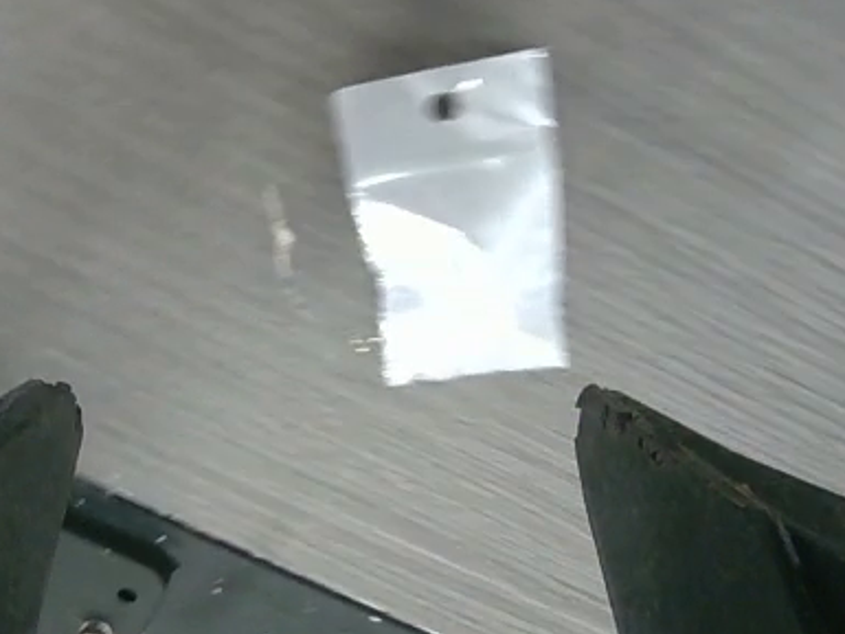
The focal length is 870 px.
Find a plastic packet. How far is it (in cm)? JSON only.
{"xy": [453, 170], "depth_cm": 19.1}
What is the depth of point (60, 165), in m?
0.204
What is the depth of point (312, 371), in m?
0.224
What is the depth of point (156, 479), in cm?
24.8
